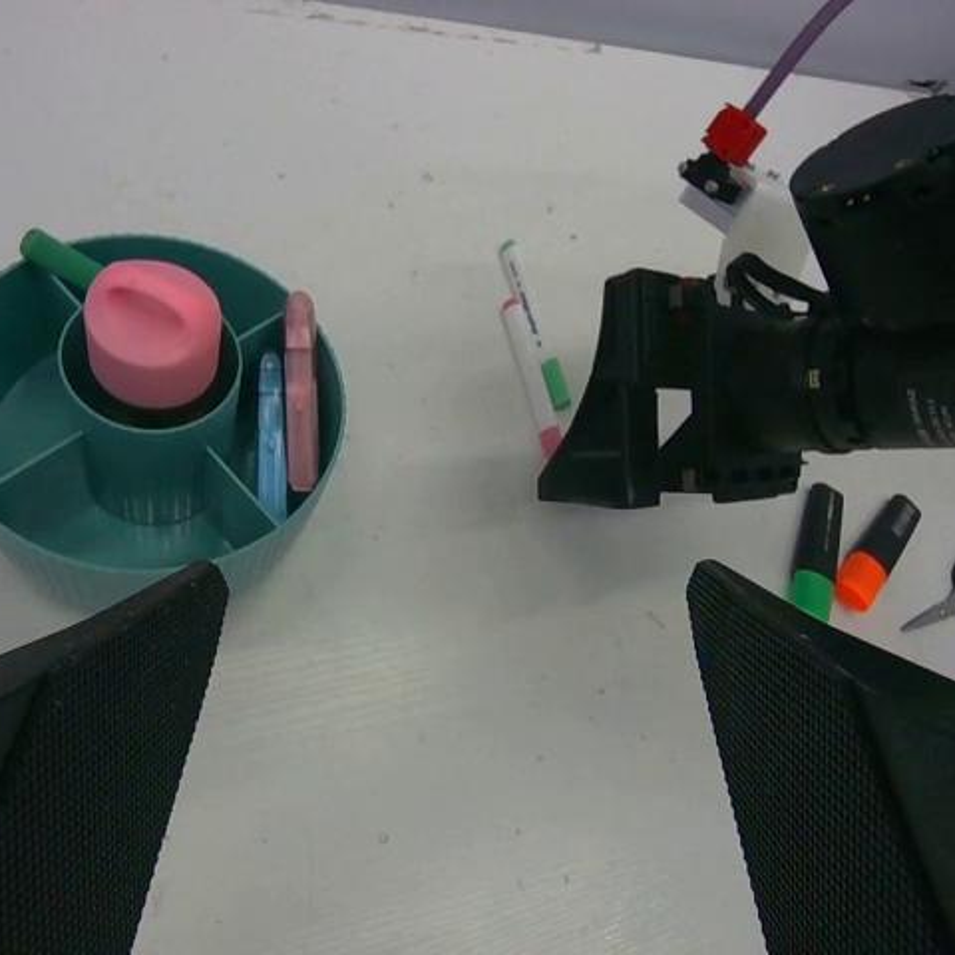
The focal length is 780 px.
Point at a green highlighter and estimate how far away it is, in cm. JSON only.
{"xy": [814, 554], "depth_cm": 48.2}
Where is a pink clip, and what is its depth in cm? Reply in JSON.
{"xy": [301, 388], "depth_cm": 32.1}
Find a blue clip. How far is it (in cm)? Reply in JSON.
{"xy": [271, 434], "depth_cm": 32.3}
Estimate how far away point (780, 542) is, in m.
0.49
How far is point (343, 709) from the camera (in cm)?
36.4
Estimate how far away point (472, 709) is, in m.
0.38
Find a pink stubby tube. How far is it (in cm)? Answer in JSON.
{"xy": [156, 329], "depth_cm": 24.2}
